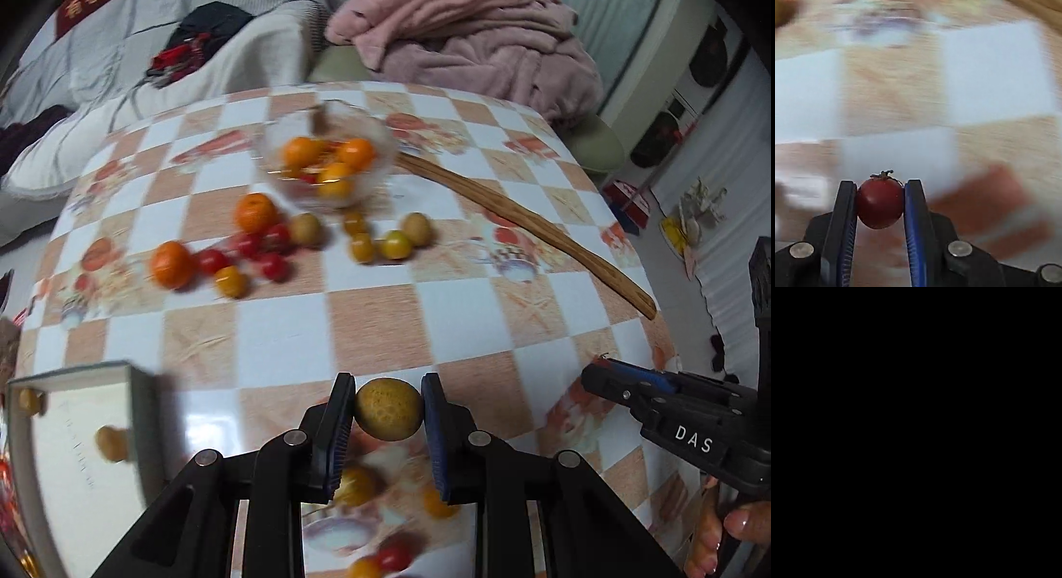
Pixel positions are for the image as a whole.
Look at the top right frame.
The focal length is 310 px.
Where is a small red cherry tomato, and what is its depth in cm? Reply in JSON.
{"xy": [879, 203], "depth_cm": 10.7}
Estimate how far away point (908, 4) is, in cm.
20.5
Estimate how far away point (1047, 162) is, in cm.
15.1
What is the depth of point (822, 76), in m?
0.205
